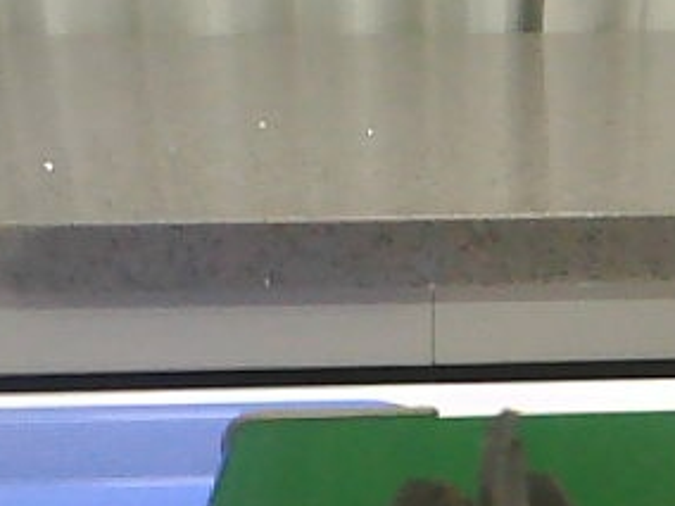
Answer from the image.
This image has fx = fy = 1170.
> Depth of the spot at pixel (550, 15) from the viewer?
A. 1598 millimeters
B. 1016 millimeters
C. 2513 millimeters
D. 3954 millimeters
B
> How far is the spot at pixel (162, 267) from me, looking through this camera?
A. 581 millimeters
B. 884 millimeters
A
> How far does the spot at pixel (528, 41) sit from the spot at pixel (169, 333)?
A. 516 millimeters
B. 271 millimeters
A
